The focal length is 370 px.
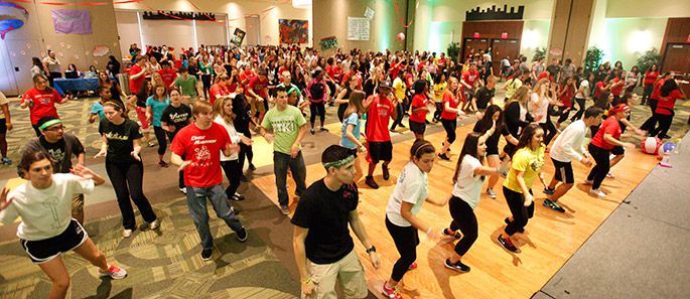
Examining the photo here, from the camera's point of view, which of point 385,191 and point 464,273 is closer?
point 464,273

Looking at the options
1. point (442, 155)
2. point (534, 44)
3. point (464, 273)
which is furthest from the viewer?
point (534, 44)

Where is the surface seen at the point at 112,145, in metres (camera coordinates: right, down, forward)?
(-2.47, -0.04, 3.90)

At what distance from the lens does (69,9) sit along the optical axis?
44.9ft

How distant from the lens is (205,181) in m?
3.54

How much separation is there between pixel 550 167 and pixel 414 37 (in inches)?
699

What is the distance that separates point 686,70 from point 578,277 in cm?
1643

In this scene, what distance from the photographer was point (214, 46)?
23188mm

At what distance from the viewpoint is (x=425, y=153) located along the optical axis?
2.69m

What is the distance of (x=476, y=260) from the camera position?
3955mm

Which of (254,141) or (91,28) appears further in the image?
(91,28)

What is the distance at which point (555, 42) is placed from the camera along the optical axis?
53.9 ft

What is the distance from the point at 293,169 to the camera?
15.2ft

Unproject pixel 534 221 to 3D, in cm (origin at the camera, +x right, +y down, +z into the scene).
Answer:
(249, 95, 482)

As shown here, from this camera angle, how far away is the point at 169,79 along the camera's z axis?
9867 mm

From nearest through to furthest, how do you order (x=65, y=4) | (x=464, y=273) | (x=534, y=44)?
(x=464, y=273) < (x=65, y=4) < (x=534, y=44)

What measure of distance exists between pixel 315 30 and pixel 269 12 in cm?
599

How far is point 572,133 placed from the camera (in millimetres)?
4734

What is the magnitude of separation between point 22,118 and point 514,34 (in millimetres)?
21070

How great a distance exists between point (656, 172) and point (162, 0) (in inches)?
943

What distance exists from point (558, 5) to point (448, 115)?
13.0m

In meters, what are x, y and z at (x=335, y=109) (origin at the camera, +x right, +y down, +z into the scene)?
(-0.30, -1.31, 11.96)

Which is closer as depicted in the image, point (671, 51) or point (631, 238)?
point (631, 238)
